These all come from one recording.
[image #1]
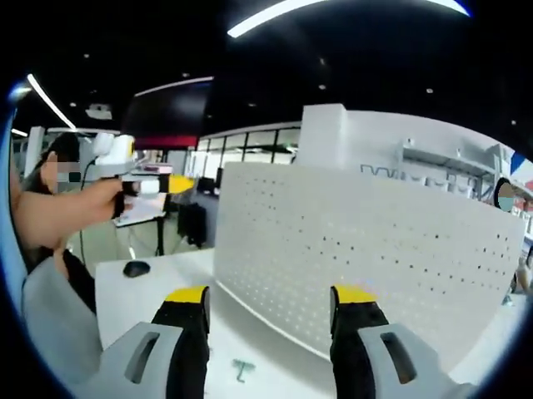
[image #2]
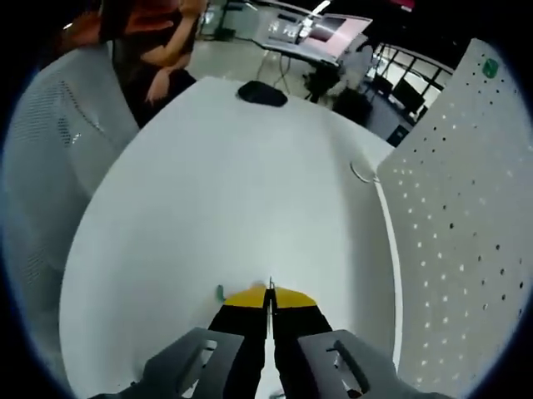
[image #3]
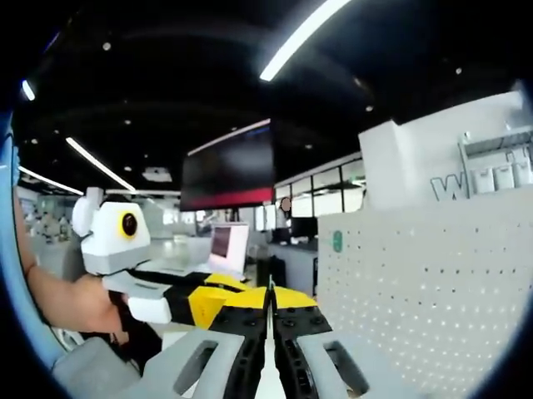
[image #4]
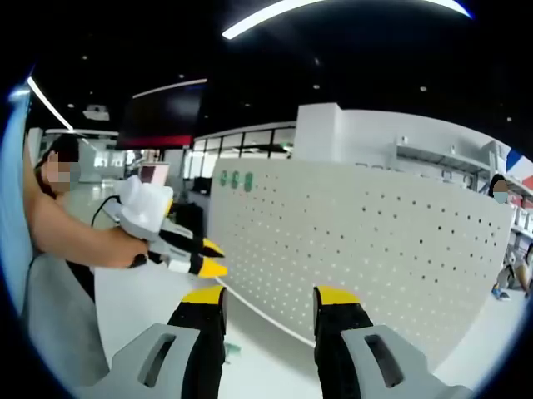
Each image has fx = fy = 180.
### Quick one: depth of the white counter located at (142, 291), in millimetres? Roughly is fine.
342 millimetres

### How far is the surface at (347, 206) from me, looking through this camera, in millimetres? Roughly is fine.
260 millimetres

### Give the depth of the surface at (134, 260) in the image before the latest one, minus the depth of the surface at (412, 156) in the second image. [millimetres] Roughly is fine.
-64 millimetres

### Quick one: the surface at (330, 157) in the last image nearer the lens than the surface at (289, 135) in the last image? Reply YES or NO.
YES

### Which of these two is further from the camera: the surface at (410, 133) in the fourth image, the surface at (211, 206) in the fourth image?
the surface at (410, 133) in the fourth image

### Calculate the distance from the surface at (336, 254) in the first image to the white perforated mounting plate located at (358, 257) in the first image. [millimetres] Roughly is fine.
37 millimetres

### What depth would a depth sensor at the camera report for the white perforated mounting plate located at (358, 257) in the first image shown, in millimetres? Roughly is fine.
240 millimetres

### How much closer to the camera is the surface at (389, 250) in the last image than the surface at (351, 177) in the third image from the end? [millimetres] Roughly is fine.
44 millimetres

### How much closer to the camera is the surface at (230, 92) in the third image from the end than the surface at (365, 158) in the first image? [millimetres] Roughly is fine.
2051 millimetres

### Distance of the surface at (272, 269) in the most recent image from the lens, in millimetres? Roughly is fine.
360 millimetres

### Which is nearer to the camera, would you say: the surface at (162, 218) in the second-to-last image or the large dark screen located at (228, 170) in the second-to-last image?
the large dark screen located at (228, 170) in the second-to-last image

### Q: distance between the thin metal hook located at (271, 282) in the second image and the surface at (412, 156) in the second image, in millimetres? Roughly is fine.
259 millimetres

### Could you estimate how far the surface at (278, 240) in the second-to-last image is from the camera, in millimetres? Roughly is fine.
2897 millimetres

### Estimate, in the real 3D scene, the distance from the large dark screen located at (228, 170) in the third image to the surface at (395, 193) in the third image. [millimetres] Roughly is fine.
2372 millimetres

